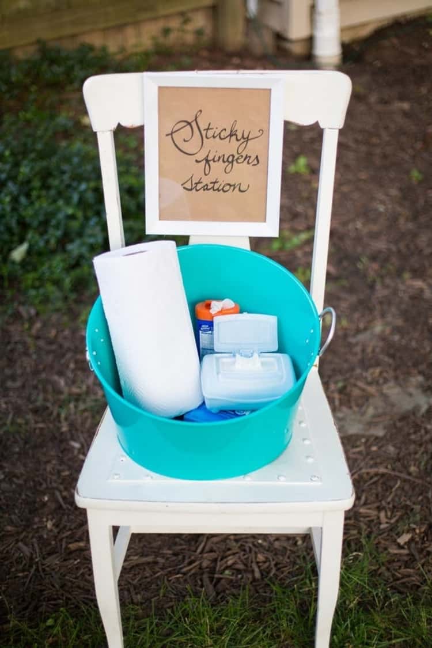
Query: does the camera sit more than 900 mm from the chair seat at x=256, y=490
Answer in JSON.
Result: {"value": true}
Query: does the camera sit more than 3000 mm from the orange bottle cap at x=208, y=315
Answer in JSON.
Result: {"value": false}
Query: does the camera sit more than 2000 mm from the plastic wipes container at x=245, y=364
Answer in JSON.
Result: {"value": false}
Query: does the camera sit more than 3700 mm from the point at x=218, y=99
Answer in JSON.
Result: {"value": false}
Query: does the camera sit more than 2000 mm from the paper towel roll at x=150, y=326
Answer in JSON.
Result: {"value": false}
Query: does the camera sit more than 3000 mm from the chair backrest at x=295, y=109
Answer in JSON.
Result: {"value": false}
